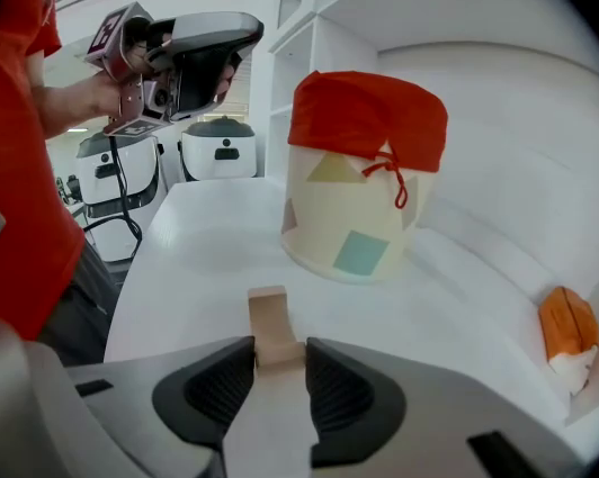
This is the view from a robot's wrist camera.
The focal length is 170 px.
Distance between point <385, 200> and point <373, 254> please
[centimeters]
The distance is about 5.5 centimeters.
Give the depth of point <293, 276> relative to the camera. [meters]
I'd say 0.183 meters.
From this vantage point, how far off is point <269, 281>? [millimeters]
Point <269, 281> sits about 171 millimeters away.
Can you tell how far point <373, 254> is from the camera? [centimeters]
Looks like 16.2 centimeters.
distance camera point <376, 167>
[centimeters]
Its depth is about 12.0 centimeters.
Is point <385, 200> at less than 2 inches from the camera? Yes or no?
no
